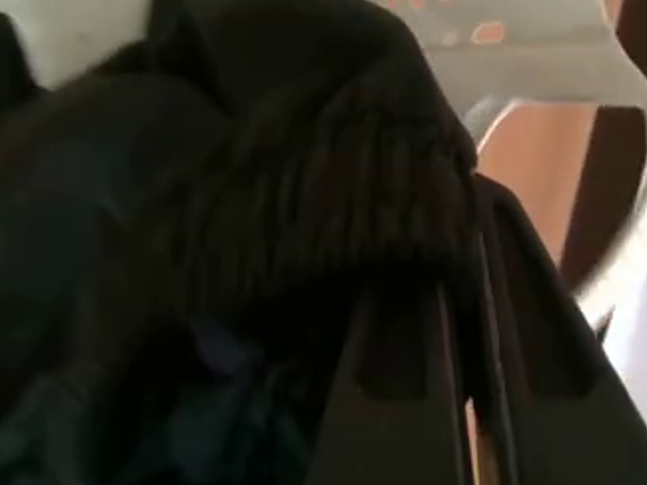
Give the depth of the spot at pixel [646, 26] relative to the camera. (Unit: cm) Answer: about 58.3 cm
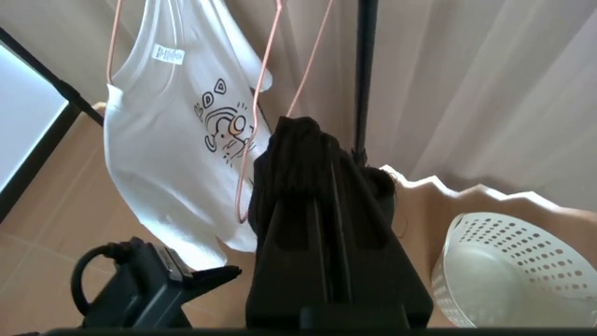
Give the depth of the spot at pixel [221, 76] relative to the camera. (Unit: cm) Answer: about 58.4 cm
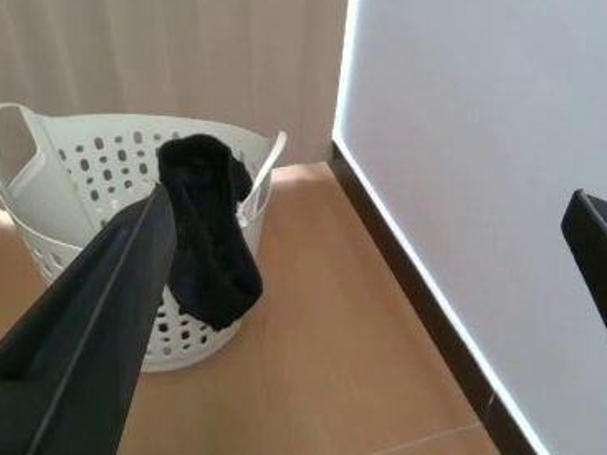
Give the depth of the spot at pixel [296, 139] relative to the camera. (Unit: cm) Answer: about 135.8 cm
